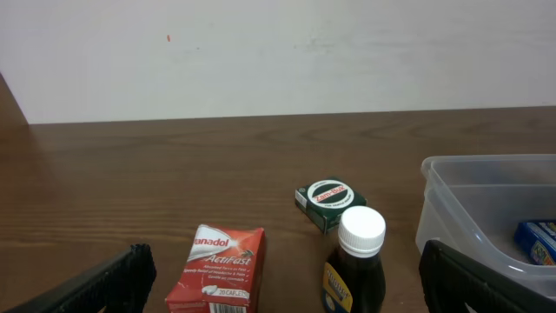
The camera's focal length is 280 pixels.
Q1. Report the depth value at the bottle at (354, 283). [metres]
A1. 0.20 m

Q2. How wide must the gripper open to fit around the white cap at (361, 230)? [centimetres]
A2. 3 cm

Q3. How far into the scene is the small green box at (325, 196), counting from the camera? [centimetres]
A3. 34 cm

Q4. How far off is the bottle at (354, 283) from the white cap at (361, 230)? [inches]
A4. 2 in

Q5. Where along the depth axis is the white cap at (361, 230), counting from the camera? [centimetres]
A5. 18 cm

